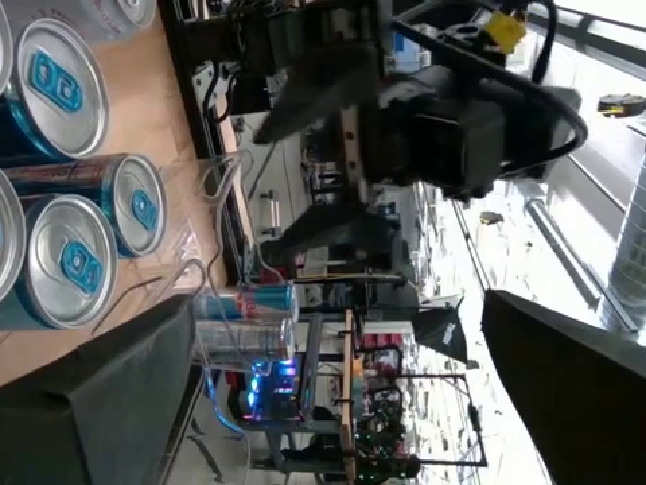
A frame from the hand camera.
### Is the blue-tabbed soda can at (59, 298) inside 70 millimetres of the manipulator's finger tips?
No.

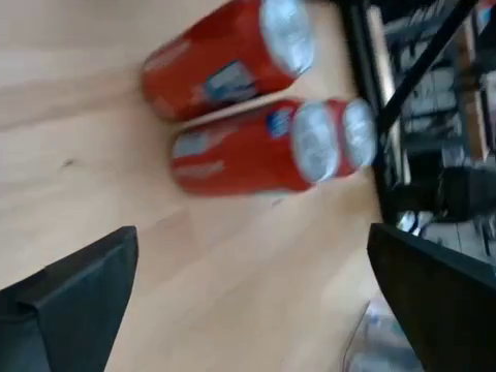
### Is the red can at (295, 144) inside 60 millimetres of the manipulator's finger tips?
No.

